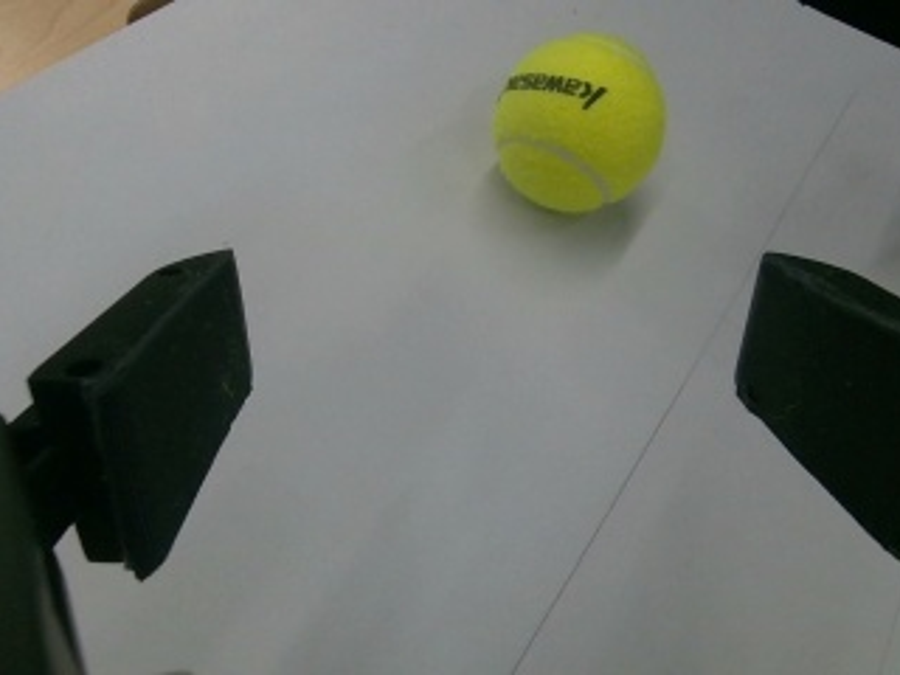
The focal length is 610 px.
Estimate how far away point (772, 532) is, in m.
0.204
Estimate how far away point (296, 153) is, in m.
0.262
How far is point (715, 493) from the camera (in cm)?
20.8
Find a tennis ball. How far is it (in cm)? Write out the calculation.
Position in the image: (580, 113)
Endpoints: (498, 150), (661, 96)
Span in the image = √((661 − 498)² + (150 − 96)²) = 172 px
True span ≈ 6.2 cm
Depth = focal length × true span ÷ span in the image = 610 × 6.2 ÷ 172 = 22.0 cm
